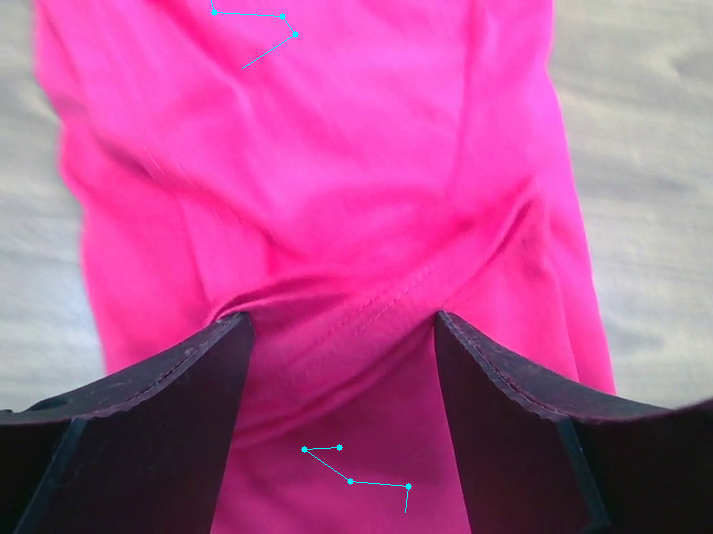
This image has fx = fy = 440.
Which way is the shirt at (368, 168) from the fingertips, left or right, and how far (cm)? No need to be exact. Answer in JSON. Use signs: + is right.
{"right_cm": 1}

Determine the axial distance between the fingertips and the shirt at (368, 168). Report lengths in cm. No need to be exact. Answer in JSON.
{"value_cm": 6}

